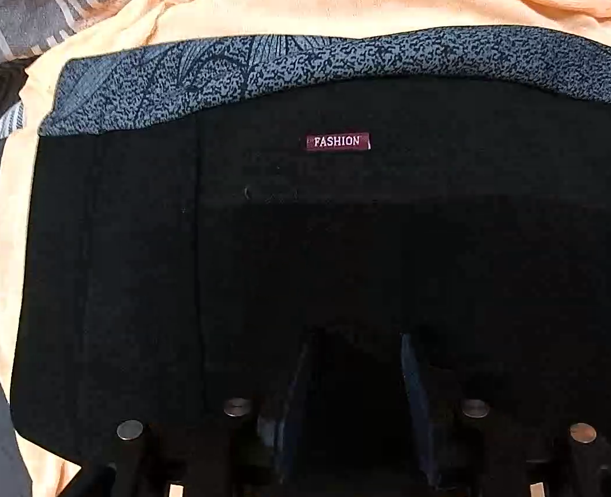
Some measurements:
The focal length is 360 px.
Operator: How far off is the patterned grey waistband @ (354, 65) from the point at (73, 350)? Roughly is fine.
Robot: 20 cm
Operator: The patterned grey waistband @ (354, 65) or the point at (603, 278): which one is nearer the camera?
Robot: the point at (603, 278)
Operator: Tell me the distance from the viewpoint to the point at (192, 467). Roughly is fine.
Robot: 6 cm
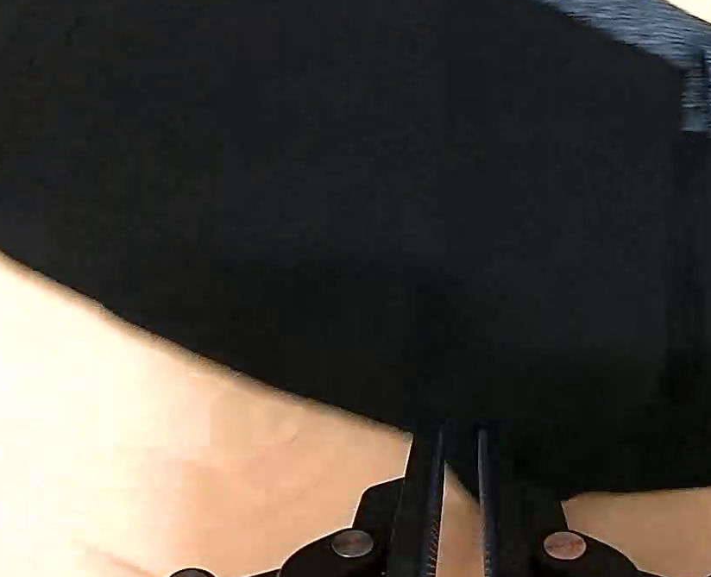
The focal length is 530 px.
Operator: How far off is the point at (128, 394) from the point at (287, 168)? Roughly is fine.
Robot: 8 cm
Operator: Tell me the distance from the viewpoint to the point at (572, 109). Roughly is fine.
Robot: 16 cm
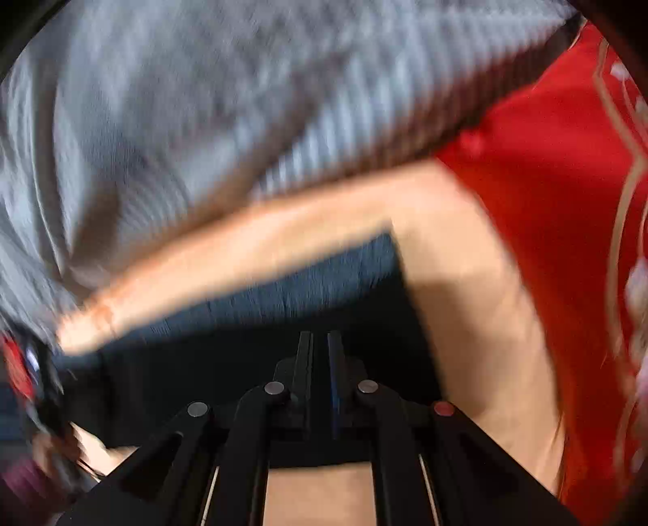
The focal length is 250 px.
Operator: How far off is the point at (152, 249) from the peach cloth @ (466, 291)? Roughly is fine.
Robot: 32 cm
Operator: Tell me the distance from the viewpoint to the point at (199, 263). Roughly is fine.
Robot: 26 cm
